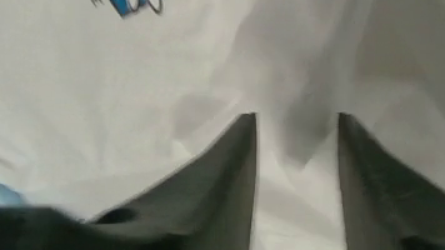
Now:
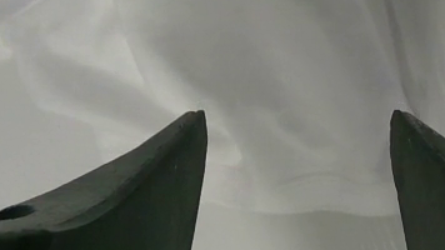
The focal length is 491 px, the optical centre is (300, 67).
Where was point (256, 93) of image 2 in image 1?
hidden
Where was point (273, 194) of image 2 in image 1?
out of view
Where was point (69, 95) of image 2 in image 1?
hidden
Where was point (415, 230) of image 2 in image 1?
on the gripper
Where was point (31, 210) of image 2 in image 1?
on the gripper
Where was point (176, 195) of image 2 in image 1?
on the gripper
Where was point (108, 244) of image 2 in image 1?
on the gripper
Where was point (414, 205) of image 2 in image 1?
on the gripper
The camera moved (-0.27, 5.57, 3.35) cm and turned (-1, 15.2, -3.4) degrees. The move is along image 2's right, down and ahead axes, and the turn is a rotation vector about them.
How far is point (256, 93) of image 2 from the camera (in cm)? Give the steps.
In image 1: hidden, so can't triangulate
Estimated depth ≈ 23.0 cm
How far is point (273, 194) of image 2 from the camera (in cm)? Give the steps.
In image 1: out of view, so can't triangulate
Estimated depth ≈ 25.1 cm
